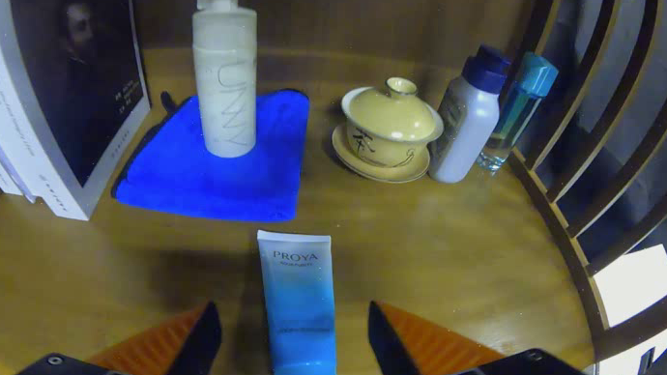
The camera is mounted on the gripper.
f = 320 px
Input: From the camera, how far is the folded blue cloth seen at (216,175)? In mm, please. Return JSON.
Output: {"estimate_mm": 211}
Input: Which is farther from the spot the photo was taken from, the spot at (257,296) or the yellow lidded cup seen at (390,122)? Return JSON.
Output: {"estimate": "yellow lidded cup seen at (390,122)"}
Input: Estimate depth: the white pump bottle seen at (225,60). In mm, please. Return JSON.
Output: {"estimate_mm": 167}
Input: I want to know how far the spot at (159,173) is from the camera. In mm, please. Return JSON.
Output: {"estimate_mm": 200}
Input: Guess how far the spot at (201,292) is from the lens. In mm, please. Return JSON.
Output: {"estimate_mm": 167}
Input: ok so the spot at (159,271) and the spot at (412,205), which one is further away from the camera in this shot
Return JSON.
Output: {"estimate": "spot at (412,205)"}
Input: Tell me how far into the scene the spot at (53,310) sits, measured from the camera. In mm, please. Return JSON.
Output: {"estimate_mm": 125}
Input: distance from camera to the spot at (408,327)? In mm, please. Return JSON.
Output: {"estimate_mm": 123}
